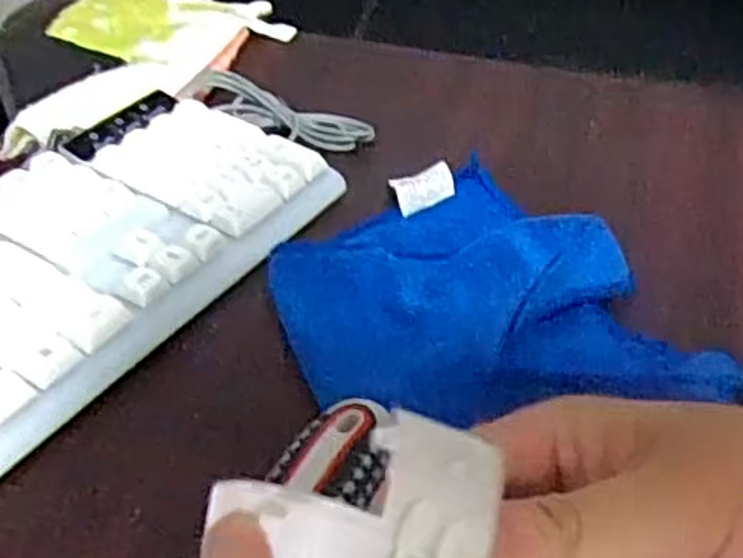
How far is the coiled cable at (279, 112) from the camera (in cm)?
51.7
